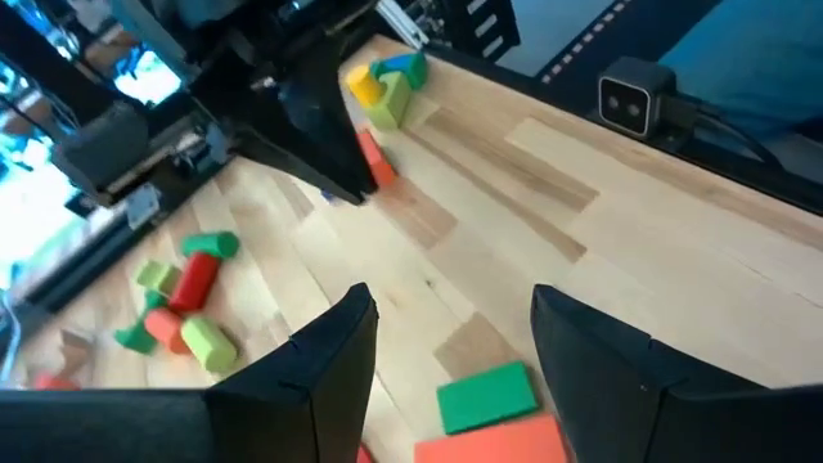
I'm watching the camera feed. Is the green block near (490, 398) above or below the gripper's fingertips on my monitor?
The green block near (490, 398) appears below the gripper's fingertips in the shot.

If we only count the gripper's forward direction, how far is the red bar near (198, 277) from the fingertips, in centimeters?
Approximately 30.7 centimeters.

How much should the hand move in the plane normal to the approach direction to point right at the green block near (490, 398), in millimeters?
Move the gripper 36 millimeters to the right and 127 millimeters down.

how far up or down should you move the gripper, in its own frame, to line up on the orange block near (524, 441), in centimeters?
Move the gripper 13.6 centimeters down.

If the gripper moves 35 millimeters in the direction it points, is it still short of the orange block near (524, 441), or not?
yes

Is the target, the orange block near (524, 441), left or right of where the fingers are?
Looks like right.

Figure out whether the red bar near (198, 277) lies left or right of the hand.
Looks like left.

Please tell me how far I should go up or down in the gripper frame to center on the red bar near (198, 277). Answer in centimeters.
The up/down move of the end effector in its own frame that lines it up with the red bar near (198, 277) is 13.9 centimeters down.

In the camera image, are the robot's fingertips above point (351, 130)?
No.

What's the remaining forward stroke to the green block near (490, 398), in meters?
Something like 0.111 meters.

